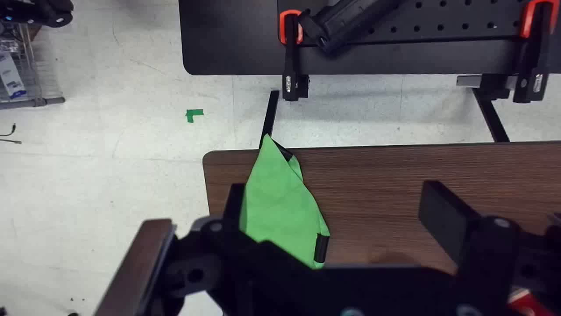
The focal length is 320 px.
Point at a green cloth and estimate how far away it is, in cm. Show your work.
Pixel: (281, 218)
Endpoints: (245, 184), (320, 212)
Size in the image = √((320 − 245)² + (212 − 184)²) = 80 px
Actual size ≈ 13.1 cm
Distance from the camera = focal length × actual size / size in the image = 320 × 13.1 / 80 = 52.4 cm
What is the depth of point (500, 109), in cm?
102.1
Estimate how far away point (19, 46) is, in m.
1.252
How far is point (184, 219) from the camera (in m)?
1.411
